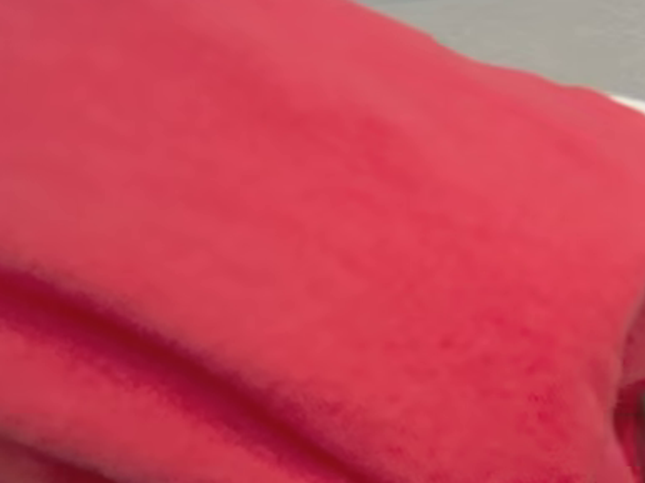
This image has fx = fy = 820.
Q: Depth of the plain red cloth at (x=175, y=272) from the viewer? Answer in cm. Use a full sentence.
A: The plain red cloth at (x=175, y=272) sits 8.7 centimetres from the camera.
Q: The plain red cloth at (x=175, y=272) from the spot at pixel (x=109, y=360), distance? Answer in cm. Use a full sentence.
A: The distance separating the plain red cloth at (x=175, y=272) and the spot at pixel (x=109, y=360) is roughly 1.1 centimetres.
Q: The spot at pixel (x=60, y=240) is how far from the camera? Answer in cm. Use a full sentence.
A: By my estimate, the spot at pixel (x=60, y=240) is 8.7 centimetres from the camera.
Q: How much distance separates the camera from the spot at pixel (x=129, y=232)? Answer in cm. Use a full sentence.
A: The spot at pixel (x=129, y=232) lies at roughly 8.9 centimetres from the camera.
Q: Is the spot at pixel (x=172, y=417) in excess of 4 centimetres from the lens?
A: yes
